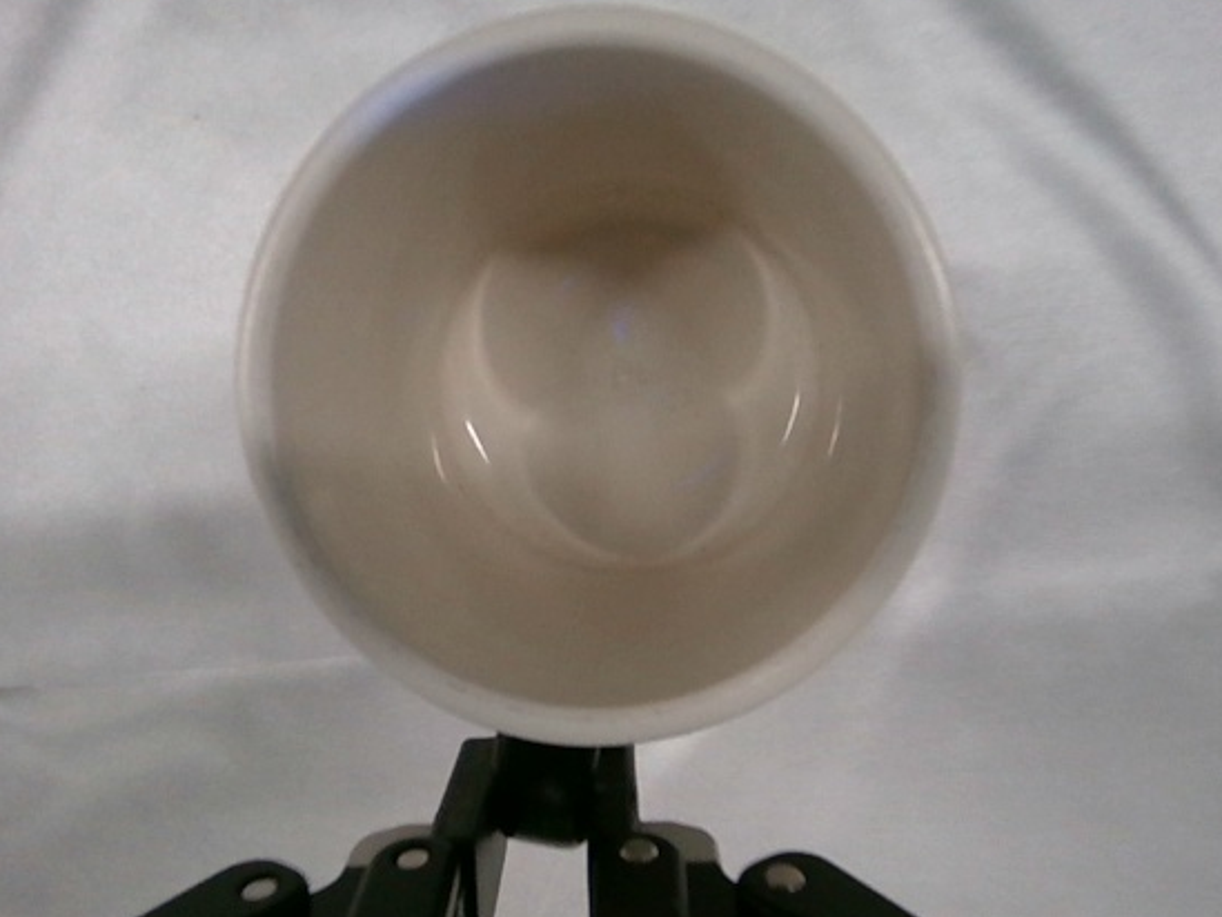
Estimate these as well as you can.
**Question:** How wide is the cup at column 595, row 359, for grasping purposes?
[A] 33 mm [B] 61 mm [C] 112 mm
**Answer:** [C]

